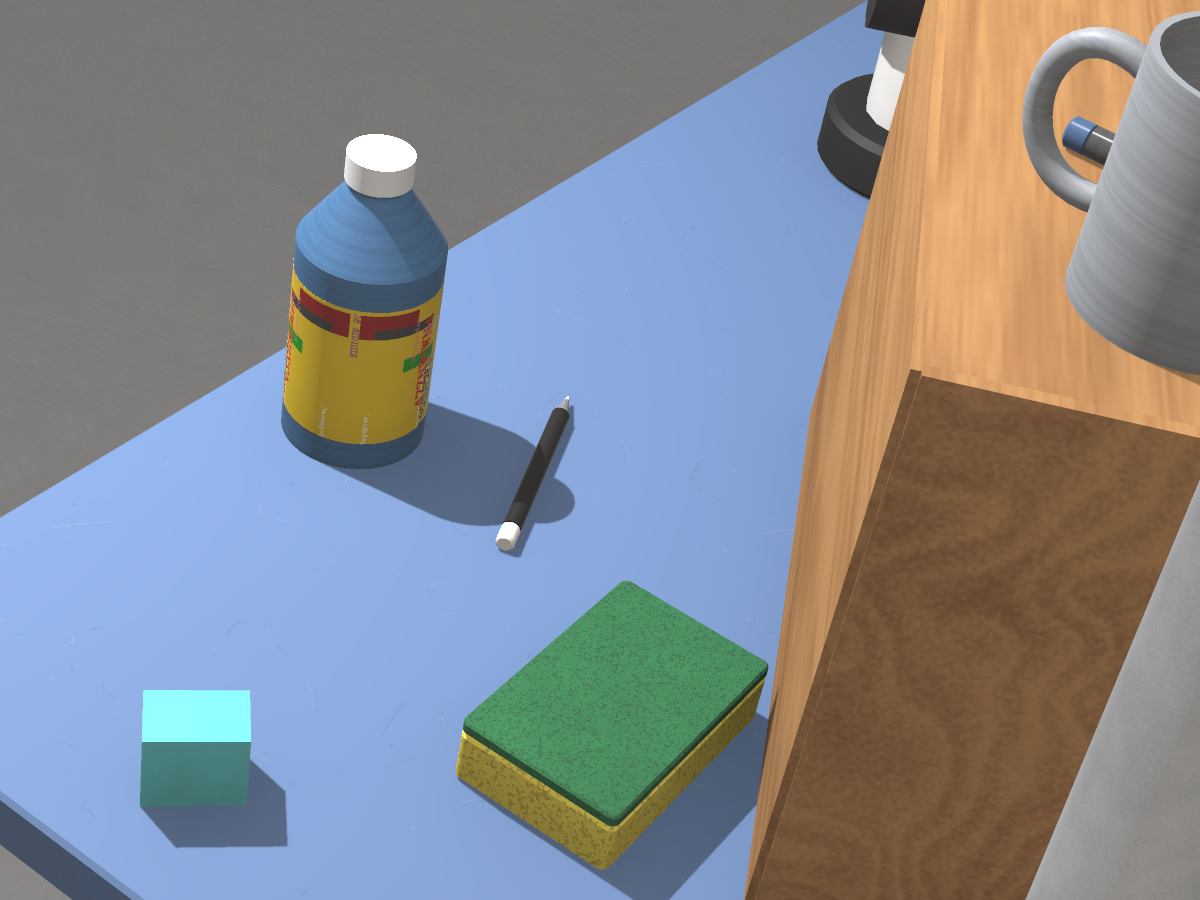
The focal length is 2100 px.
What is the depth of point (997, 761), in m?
0.729
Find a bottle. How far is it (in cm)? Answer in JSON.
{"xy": [364, 313], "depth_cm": 90.7}
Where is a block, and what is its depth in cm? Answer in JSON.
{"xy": [195, 748], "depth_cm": 77.5}
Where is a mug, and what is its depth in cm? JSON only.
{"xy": [1135, 192], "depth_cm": 64.5}
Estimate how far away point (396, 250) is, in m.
0.900
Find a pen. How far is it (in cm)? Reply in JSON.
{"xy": [533, 477], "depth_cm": 96.4}
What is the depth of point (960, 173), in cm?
73.8
